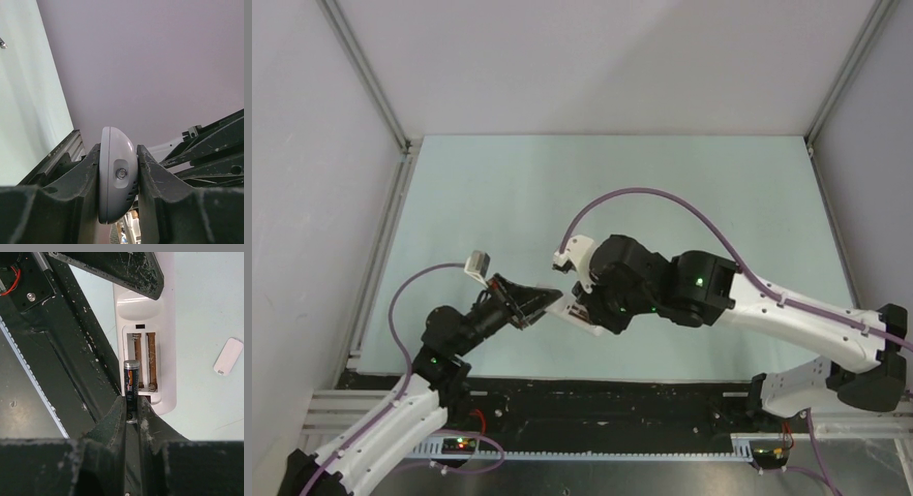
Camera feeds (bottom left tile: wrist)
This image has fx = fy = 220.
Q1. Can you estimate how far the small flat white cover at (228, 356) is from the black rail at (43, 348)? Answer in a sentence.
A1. From the black rail at (43, 348) to the small flat white cover at (228, 356) it is 317 mm.

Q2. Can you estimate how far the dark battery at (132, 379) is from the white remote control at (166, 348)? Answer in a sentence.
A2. From the white remote control at (166, 348) to the dark battery at (132, 379) it is 40 mm.

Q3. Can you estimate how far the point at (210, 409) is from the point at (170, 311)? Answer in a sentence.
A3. From the point at (170, 311) to the point at (210, 409) it is 273 mm.

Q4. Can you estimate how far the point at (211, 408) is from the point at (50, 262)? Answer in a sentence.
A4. From the point at (50, 262) to the point at (211, 408) it is 371 mm.

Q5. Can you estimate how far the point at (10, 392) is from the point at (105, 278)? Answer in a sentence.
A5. From the point at (105, 278) to the point at (10, 392) it is 351 mm.

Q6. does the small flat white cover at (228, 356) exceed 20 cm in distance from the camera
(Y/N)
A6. Y

